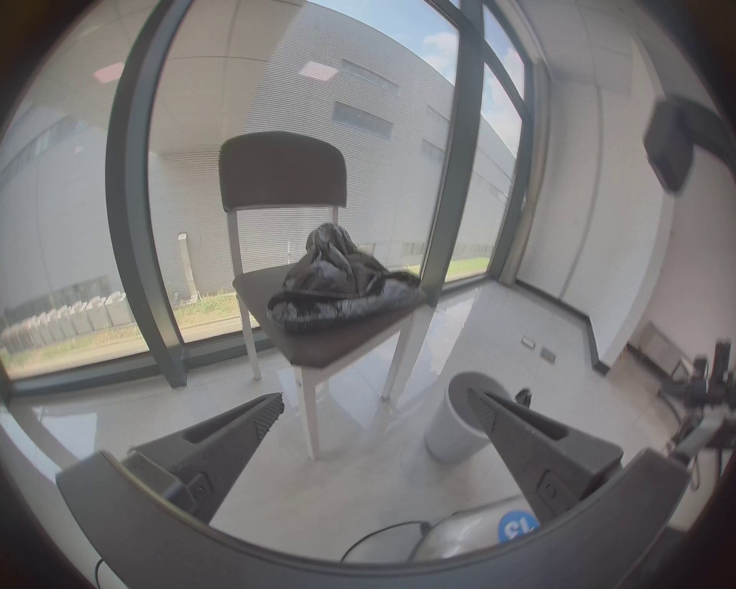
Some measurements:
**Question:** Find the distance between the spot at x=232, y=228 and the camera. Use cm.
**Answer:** The camera is 40 centimeters from the spot at x=232, y=228.

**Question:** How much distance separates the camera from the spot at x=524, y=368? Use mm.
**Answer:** It's about 913 millimeters away.

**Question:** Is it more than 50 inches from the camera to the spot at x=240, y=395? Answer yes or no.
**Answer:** no

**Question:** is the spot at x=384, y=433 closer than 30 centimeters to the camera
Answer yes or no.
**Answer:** no

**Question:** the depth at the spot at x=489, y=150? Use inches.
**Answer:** Somewhere near 52 inches.

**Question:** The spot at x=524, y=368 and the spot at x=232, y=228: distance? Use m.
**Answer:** 1.45 meters or so.

